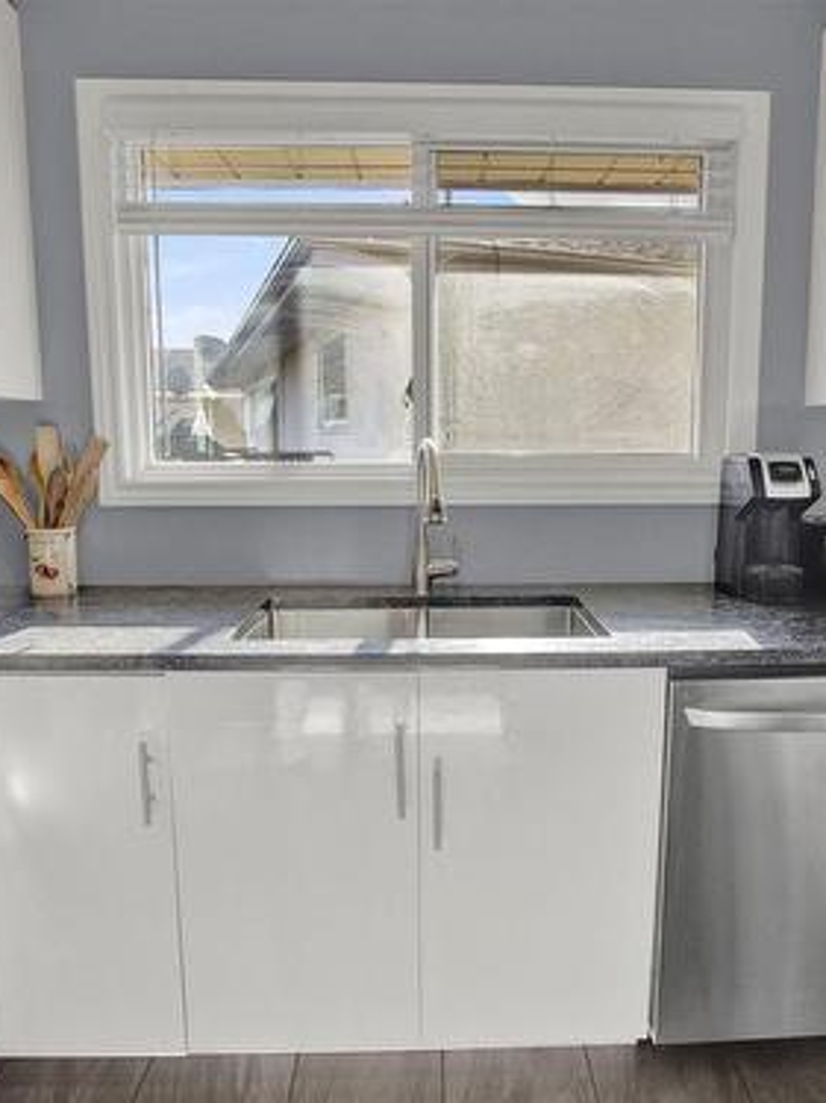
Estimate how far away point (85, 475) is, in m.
2.01
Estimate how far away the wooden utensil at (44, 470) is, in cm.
199.9
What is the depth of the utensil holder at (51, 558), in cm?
199.2
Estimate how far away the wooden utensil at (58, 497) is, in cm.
200.4
